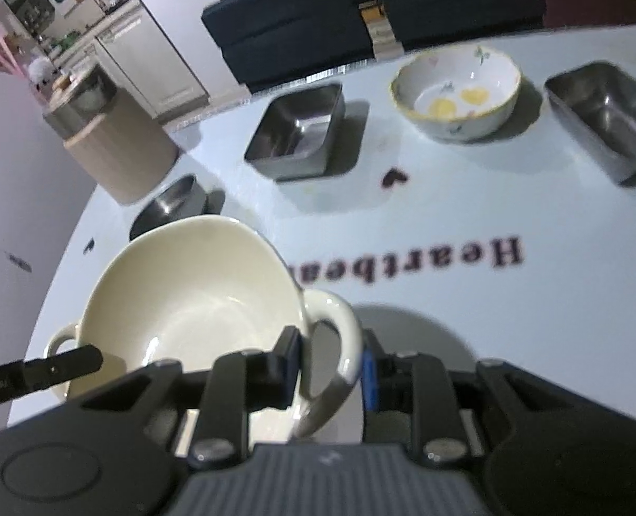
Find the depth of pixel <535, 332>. 25.8 cm
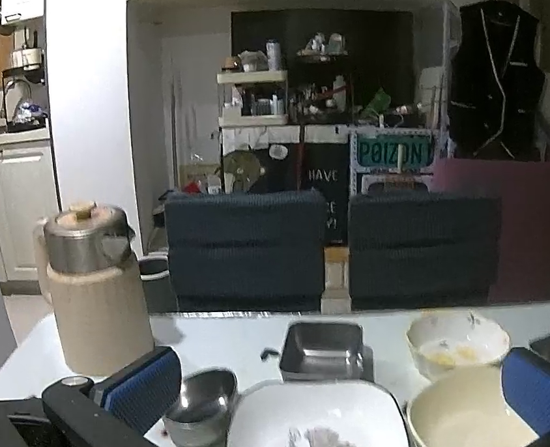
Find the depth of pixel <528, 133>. 205.4 cm
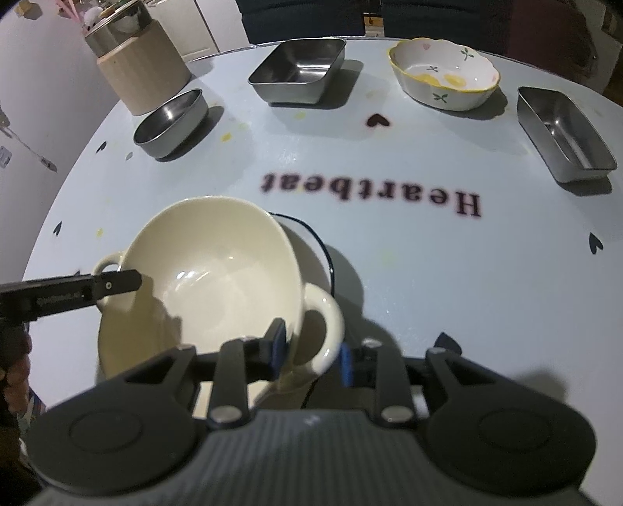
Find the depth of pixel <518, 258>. 21.8 cm
